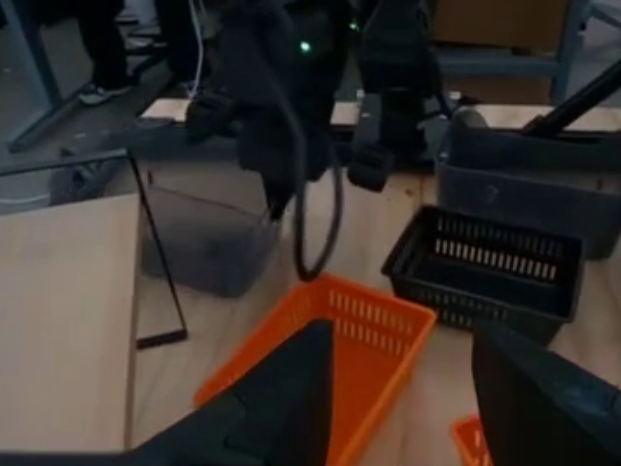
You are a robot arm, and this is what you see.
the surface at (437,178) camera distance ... 55cm
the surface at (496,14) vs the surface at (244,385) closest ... The surface at (244,385)
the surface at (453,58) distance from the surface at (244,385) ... 246cm
